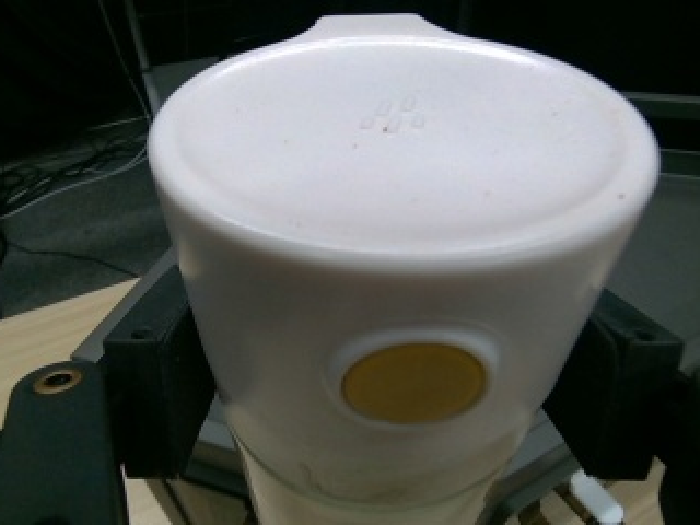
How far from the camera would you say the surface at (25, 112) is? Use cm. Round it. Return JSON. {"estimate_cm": 179}
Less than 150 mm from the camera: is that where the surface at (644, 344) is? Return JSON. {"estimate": true}
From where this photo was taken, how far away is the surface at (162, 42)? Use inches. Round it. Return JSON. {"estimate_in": 70}
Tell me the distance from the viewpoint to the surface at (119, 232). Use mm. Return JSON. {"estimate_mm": 1584}
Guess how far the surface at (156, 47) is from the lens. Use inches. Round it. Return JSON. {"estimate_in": 70}
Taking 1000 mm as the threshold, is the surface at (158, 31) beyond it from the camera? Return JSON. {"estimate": true}
